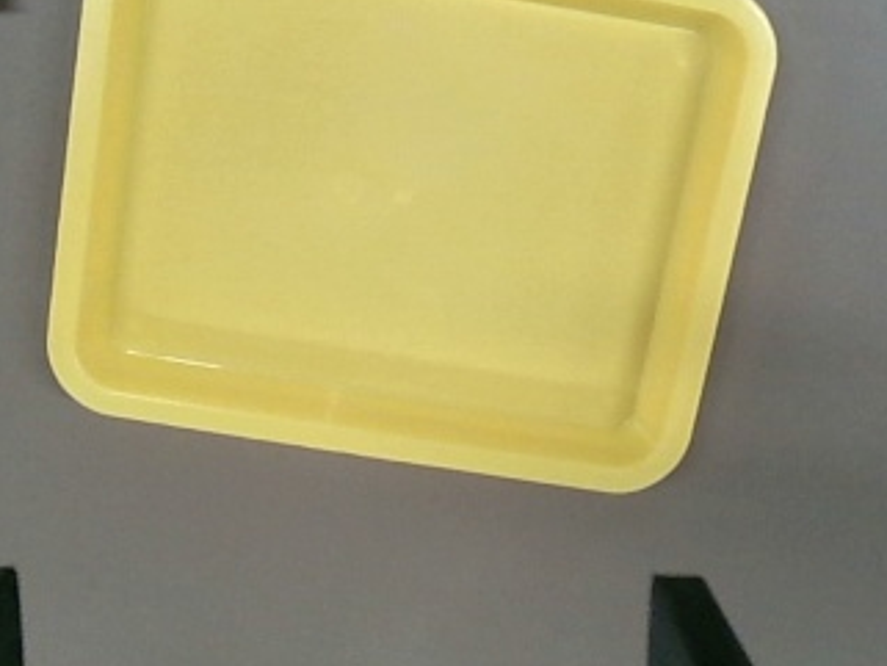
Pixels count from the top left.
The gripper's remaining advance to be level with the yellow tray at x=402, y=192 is 39.5 centimeters.
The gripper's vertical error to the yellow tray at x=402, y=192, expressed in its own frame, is 2.4 centimeters up.
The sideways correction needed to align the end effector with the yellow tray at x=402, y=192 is 0.6 centimeters to the right.
